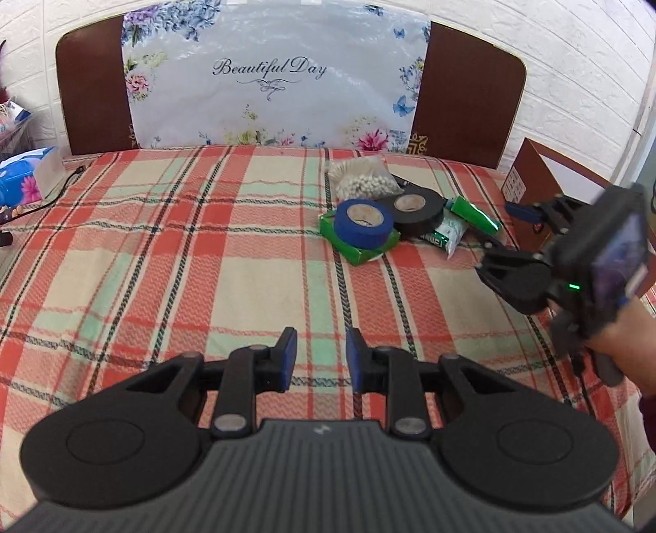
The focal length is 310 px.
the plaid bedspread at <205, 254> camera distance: 10.9 inches
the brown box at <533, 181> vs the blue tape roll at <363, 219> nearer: the blue tape roll
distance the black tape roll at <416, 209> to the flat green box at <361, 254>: 3.6 inches
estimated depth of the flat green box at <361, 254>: 10.9 inches
